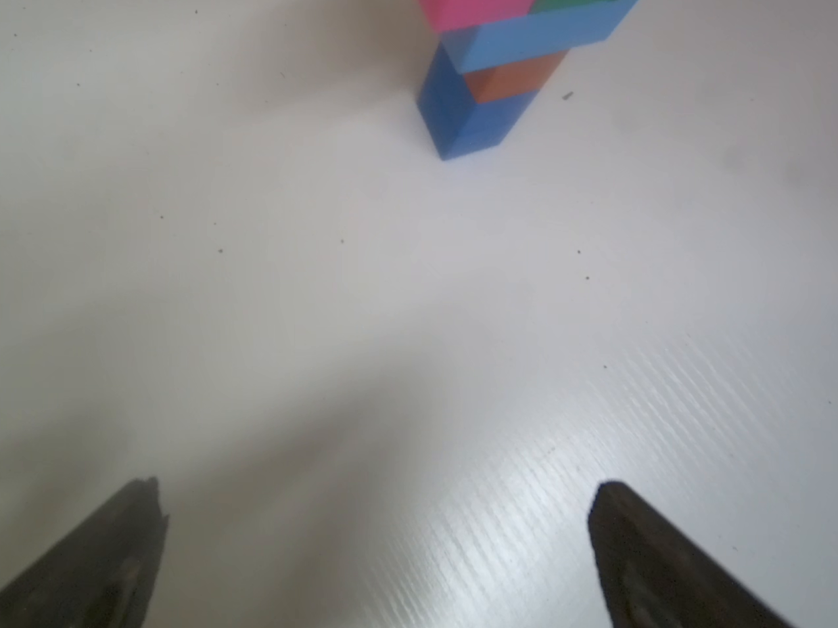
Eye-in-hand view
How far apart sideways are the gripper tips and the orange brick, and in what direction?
2.0 inches right
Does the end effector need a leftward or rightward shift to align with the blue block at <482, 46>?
Right
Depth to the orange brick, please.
~6.2 inches
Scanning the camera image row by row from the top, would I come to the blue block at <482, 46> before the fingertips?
Yes
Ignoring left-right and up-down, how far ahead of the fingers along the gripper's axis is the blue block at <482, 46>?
~3.2 inches
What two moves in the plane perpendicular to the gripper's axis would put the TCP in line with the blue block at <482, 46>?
1.2 inches right and 3.2 inches up
